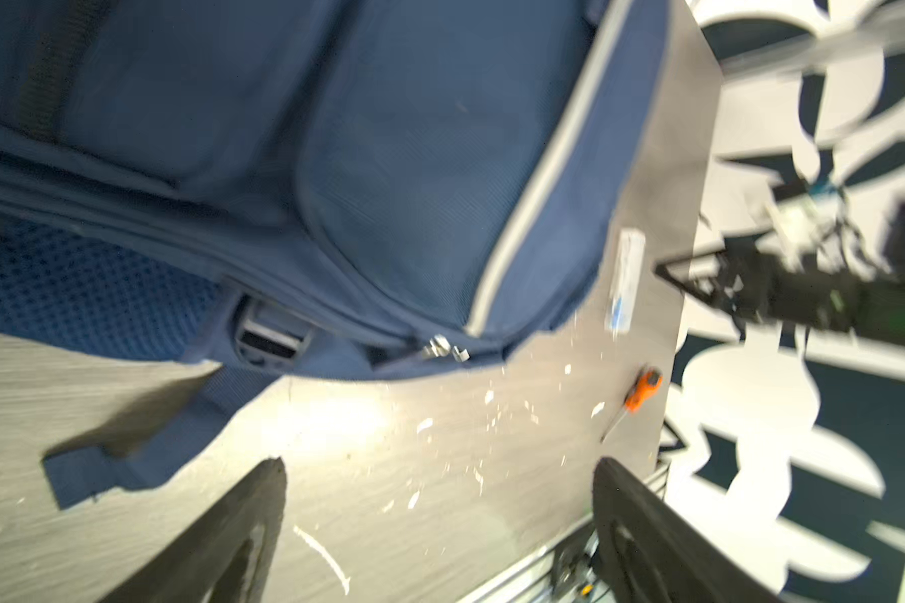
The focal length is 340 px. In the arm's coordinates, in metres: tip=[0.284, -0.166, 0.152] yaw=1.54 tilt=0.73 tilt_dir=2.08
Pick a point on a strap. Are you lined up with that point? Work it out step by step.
Strap: at (85, 472)
Where the gripper would land if it went straight down: (305, 378)
Offset right in the image ≈ -0.088 m
Offset up in the image ≈ -0.032 m
Image right, in the arm's axes = (cos(yaw), sin(yaw)) = (cos(1.54), sin(1.54)) = (0.031, 1.000)
Image up, in the arm's axes = (-sin(yaw), cos(yaw)) = (-1.000, 0.031)
Move = offset right × image right + offset up × image up = -0.088 × (0.031, 1.000) + (-0.032) × (-1.000, 0.031) = (0.029, -0.089) m
Target = tip + move = (0.284, -0.166) + (0.029, -0.089) = (0.313, -0.255) m
Length of the move = √(0.029² + (-0.089)²) = 0.094 m
Lined up (within 0.02 m)? 0.094 ≥ 0.02, so no
